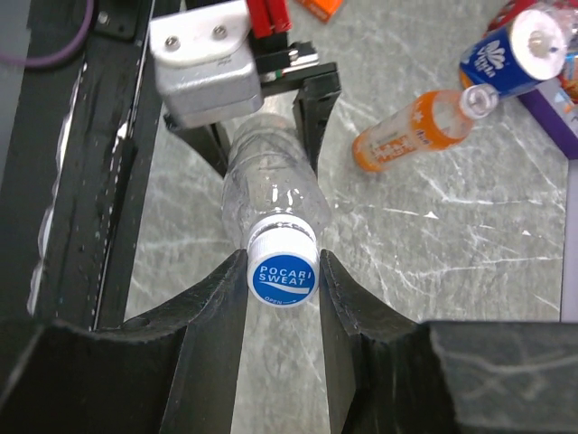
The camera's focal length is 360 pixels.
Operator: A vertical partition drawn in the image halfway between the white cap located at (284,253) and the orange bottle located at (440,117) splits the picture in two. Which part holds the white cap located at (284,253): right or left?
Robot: Left
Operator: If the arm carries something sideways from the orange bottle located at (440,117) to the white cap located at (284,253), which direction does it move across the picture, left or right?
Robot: Left
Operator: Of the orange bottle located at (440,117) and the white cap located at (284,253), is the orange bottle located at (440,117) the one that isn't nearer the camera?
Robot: Yes
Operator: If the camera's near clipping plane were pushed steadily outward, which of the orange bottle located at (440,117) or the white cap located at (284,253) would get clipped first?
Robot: The white cap
